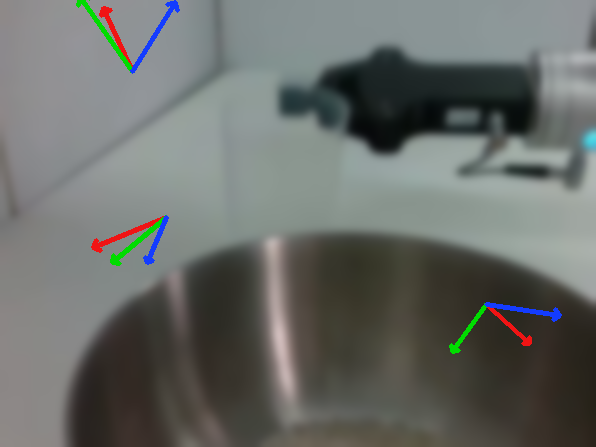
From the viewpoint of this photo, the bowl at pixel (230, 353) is 38.0 centimetres away.
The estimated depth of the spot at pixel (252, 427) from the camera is 37.8 centimetres.
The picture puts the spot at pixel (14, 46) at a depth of 54.9 centimetres.
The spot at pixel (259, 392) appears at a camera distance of 38.7 centimetres.
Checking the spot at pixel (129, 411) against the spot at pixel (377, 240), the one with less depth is the spot at pixel (129, 411).
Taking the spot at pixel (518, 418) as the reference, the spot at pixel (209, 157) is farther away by 31.6 centimetres.
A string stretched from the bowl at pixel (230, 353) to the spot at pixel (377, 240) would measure 9.5 centimetres.
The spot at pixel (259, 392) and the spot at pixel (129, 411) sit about 8.1 centimetres from each other.
